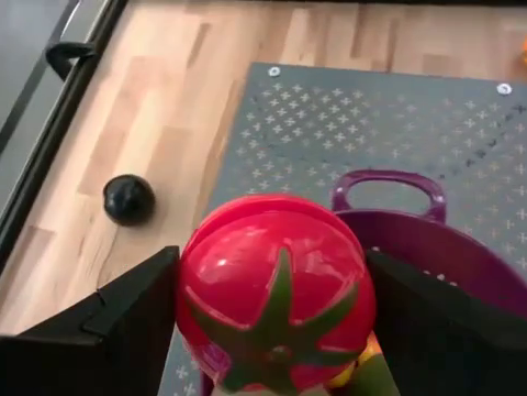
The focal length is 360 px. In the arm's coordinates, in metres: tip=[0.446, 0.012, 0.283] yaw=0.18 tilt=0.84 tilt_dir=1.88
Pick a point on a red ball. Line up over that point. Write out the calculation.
Red ball: at (273, 287)
Where the gripper would land: (271, 263)
Offset right in the image ≈ 0.002 m
Offset up in the image ≈ -0.014 m
Image right, in the arm's axes = (cos(yaw), sin(yaw)) = (cos(0.18), sin(0.18)) = (0.984, 0.179)
Image up, in the arm's axes = (-sin(yaw), cos(yaw)) = (-0.179, 0.984)
Move = offset right * image right + offset up * image up = 0.002 * (0.984, 0.179) + (-0.014) * (-0.179, 0.984) = (0.004, -0.013) m
Goal = tip + move = (0.446, 0.012) + (0.004, -0.013) = (0.450, -0.001) m
Distance to move = sqrt(0.004^2 + (-0.013)^2) = 0.014 m
Already lined up (within 0.02 m)? 0.014 < 0.02, so yes
